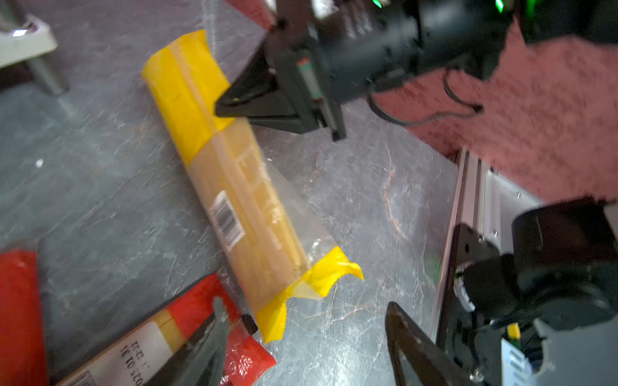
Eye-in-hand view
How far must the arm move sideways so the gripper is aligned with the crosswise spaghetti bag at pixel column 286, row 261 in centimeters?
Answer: left by 1.1
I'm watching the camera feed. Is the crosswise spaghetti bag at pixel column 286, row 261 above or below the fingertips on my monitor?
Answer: above
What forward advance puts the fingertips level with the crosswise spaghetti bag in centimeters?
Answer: 4.3
